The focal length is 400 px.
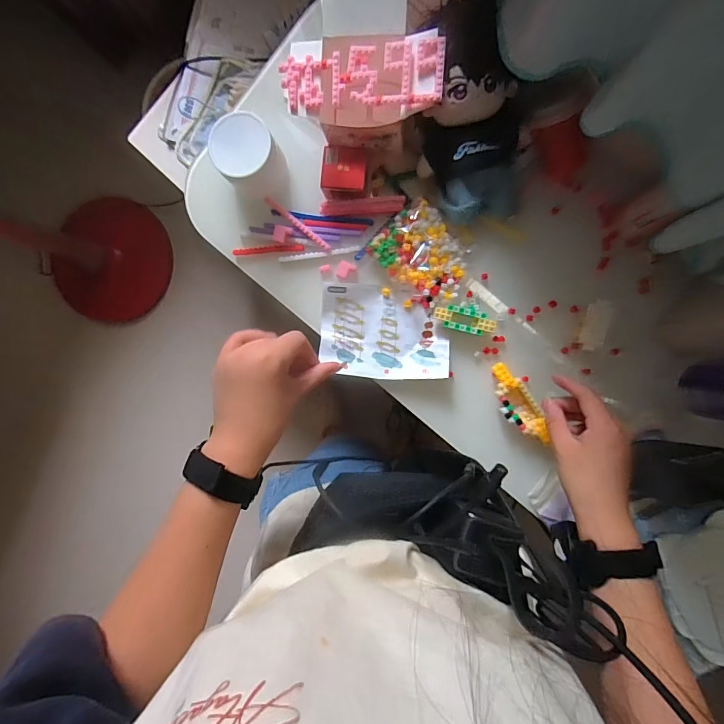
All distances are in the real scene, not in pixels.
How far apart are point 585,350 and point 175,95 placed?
787 millimetres

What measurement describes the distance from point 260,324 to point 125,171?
975mm

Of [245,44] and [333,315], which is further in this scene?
[245,44]

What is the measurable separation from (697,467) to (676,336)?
0.496ft

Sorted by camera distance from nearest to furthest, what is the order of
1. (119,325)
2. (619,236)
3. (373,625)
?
(373,625) < (619,236) < (119,325)

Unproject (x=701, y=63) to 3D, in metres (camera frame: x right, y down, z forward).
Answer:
(0.271, -0.238, 0.318)

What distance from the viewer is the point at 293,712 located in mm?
168

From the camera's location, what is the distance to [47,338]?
1.418 meters

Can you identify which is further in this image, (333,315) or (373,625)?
(333,315)

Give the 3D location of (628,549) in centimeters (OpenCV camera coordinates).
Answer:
(22.7, 15.9, 34.0)

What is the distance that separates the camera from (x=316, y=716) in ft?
0.556

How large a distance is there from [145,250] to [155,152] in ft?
2.092

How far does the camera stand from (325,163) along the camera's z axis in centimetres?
48.5

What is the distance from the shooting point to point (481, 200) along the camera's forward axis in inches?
18.64

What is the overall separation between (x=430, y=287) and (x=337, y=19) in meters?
0.302

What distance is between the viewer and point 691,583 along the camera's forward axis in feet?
1.465

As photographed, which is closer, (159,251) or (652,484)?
(652,484)

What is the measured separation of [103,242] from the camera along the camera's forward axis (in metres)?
1.245

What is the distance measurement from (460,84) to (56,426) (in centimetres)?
185.4

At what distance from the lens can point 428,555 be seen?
32.2 centimetres

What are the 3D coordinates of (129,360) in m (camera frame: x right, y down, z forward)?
(-0.859, -0.005, 1.472)

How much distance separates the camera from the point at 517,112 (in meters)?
0.437

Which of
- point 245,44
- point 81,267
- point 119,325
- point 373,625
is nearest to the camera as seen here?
point 373,625
